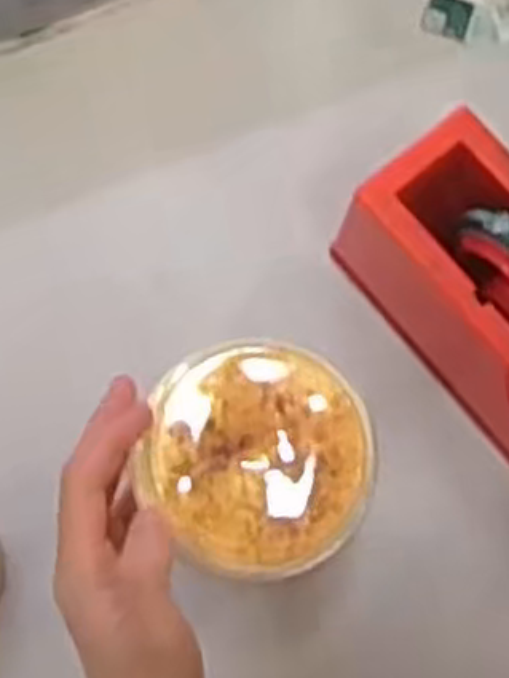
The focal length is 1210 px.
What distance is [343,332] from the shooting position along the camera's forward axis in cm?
63.0

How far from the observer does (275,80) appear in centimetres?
67.6

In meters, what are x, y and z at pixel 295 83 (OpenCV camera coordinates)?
(0.024, -0.145, 0.676)

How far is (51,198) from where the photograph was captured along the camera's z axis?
0.656m

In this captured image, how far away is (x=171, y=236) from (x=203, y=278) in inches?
1.19

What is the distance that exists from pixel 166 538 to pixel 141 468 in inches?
1.60

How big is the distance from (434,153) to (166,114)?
0.173 meters

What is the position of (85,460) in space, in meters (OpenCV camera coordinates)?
(-0.063, 0.045, 0.452)

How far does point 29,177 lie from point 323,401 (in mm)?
264

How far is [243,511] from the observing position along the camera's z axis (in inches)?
18.14

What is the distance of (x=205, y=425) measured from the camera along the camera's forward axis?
0.465 metres

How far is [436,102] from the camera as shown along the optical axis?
2.199 feet

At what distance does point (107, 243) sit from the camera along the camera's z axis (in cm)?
65.2

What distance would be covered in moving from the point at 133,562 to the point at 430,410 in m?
0.247

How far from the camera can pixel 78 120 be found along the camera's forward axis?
663 mm

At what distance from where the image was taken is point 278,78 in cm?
67.6

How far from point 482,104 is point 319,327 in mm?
164

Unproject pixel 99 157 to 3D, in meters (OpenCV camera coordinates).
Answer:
(-0.085, -0.100, 0.661)
